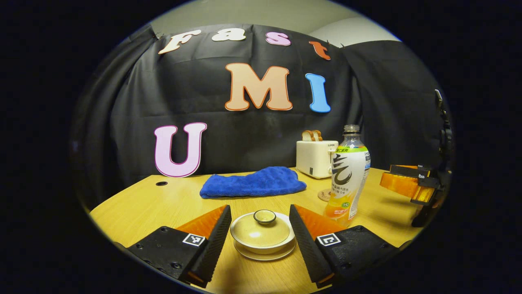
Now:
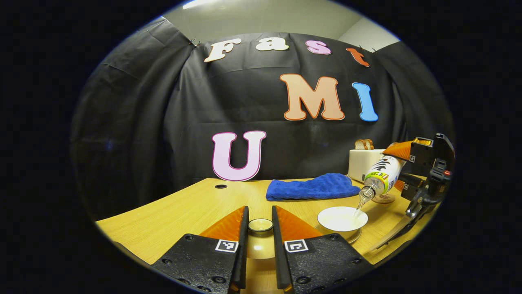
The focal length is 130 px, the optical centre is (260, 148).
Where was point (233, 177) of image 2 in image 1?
[174, 173]
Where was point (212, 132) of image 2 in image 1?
[154, 125]
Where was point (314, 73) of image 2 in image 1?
[265, 62]
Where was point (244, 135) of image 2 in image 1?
[185, 128]
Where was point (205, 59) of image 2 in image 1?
[160, 51]
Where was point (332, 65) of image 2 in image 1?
[288, 56]
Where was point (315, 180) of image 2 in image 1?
[255, 174]
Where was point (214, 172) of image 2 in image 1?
[157, 169]
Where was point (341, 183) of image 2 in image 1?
[284, 178]
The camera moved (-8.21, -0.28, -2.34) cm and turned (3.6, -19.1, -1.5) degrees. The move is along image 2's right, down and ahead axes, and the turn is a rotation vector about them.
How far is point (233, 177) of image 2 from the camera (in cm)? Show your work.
Match in image 1: (174, 173)
Lens distortion: too large to triangulate
Estimated depth ~ 63.3 cm
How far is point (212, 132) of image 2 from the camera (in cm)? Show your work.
Match in image 1: (154, 125)
Lens distortion: too large to triangulate
Estimated depth ~ 67.6 cm
